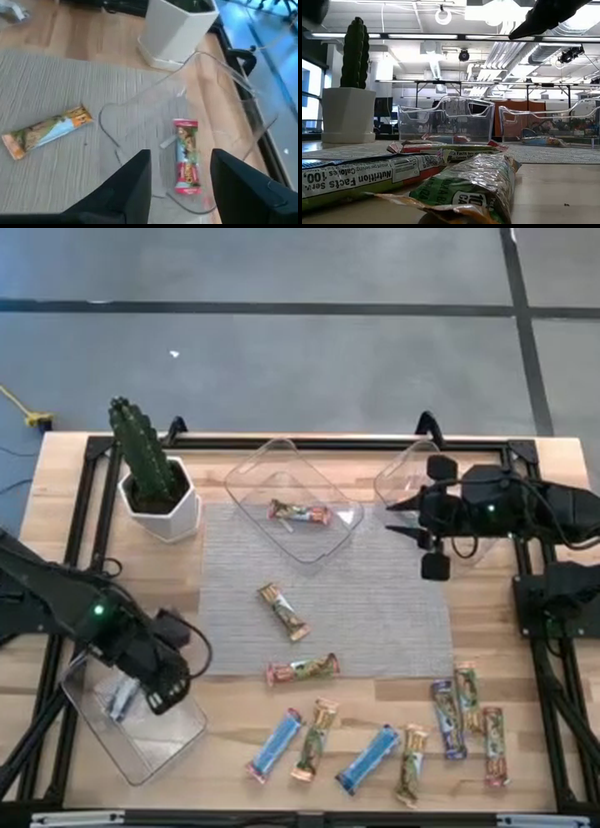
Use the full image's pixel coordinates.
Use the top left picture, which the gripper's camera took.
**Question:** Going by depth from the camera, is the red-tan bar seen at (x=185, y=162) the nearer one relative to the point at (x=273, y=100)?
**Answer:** Yes

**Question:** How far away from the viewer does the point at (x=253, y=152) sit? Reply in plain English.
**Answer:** 466 millimeters.

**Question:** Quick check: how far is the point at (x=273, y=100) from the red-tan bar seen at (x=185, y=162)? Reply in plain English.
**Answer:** That's roughly 1935 millimeters.

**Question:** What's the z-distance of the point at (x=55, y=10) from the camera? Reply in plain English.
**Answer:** Roughly 568 millimeters.

